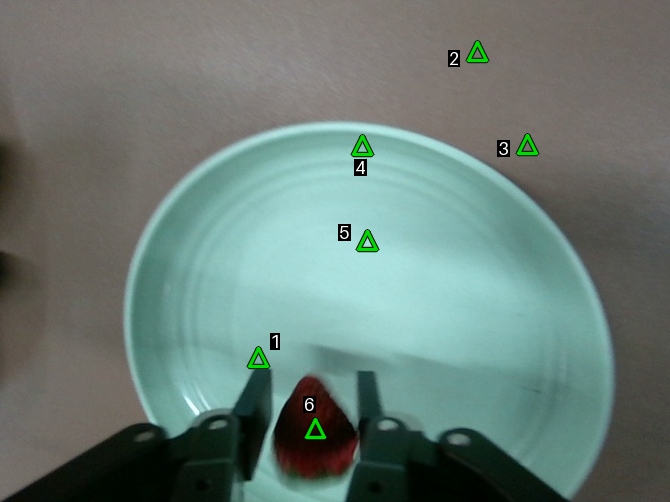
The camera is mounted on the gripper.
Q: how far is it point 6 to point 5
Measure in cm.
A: 7.6 centimetres
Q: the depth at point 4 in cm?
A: 14.7 centimetres
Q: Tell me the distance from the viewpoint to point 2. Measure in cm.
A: 14.6 centimetres
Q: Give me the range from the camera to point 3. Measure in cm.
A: 15.0 centimetres
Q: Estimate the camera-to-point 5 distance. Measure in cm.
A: 17.0 centimetres
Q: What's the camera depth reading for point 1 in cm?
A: 19.7 centimetres
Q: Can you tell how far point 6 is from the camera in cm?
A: 13.5 centimetres
